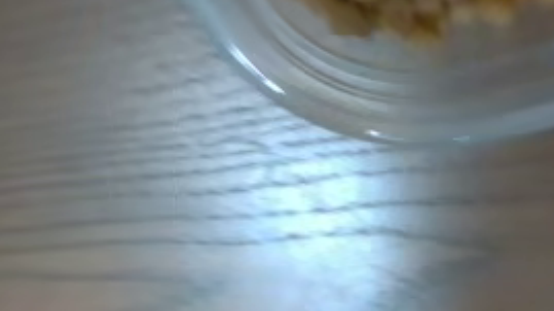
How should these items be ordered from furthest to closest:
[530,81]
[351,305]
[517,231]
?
[351,305]
[517,231]
[530,81]

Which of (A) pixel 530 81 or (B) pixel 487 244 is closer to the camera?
(A) pixel 530 81

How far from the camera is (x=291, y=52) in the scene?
179 millimetres

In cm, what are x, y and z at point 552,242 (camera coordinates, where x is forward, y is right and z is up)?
(20.1, 8.0, -2.5)

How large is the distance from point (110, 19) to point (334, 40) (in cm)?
6.0

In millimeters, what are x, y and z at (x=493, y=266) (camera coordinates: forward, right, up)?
(207, 65, -34)

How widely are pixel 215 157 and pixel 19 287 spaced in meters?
0.094

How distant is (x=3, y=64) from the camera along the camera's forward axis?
0.189m

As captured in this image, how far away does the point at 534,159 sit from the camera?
18.8 centimetres

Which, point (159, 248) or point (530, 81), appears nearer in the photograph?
point (530, 81)

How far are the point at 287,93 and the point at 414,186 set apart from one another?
46mm

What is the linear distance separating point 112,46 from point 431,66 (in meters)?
0.086

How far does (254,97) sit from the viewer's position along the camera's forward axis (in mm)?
187

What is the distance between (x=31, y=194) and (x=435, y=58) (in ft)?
0.428

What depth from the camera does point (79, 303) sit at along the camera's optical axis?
23.3 cm

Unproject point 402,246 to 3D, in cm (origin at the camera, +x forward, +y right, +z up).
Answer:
(20.7, 3.8, -2.8)

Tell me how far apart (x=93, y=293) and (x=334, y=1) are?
133mm

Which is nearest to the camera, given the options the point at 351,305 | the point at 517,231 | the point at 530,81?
the point at 530,81

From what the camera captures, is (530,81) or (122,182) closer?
(530,81)

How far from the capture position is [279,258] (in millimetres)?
214

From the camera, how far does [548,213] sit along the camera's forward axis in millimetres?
196

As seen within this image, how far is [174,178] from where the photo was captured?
0.202 metres

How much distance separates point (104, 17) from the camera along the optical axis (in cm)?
17.9
